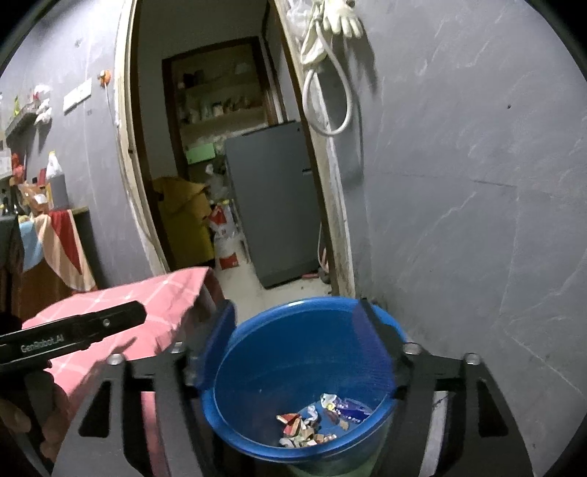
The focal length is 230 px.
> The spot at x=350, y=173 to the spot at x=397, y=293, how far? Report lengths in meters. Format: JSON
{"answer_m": 0.476}
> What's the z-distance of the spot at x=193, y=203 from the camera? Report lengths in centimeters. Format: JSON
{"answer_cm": 155.6}
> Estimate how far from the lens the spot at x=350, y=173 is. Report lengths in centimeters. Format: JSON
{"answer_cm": 78.7}
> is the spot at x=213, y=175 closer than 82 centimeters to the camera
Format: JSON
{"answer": false}
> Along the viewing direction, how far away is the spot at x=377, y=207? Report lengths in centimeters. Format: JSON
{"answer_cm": 75.4}
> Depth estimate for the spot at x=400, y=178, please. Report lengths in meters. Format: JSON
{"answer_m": 0.577}
